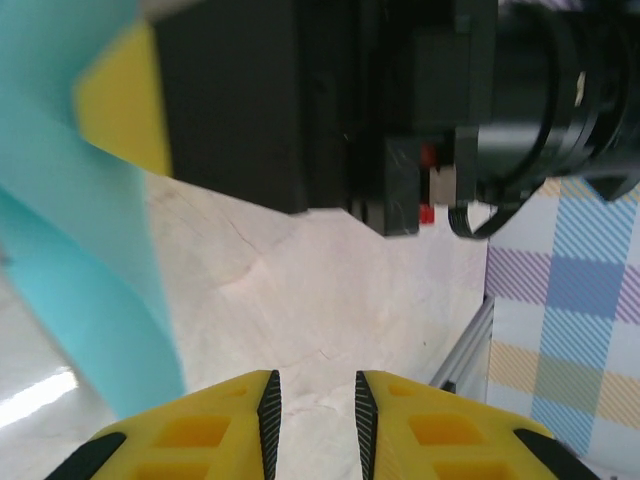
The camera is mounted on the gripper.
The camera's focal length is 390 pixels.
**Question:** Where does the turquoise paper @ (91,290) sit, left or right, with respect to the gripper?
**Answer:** left

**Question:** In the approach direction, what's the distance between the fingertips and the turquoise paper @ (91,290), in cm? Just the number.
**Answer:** 4.1

